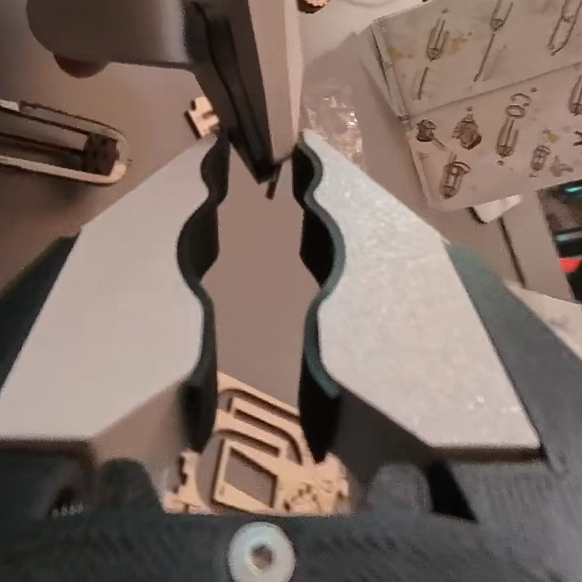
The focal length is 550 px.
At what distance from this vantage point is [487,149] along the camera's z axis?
43.5cm

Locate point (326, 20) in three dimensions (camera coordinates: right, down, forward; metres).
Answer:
(0.027, -0.203, 0.378)

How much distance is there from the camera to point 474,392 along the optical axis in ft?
0.244

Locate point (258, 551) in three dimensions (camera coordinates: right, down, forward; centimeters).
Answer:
(-0.3, 2.4, 5.8)

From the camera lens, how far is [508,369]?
0.253 ft

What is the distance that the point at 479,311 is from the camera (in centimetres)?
8.5

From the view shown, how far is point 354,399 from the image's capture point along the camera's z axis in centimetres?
7.3

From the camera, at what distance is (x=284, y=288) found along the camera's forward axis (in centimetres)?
29.6

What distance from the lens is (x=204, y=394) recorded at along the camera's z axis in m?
0.077

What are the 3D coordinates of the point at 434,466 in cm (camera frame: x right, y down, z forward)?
(1.6, 1.9, 6.9)

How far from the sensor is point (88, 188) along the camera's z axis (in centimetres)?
21.0

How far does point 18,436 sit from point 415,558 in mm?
45

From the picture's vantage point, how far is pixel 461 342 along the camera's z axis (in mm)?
80
